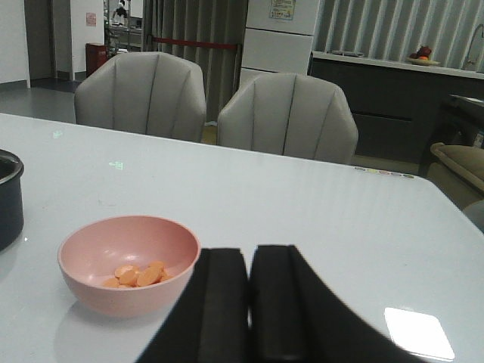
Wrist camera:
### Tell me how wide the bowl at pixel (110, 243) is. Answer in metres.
I'd say 0.128 m.

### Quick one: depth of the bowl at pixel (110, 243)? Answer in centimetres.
Around 41.3 cm.

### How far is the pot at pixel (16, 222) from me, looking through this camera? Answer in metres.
Estimated at 0.445 m.

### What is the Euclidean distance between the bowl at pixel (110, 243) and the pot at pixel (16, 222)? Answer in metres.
That's roughly 0.127 m.

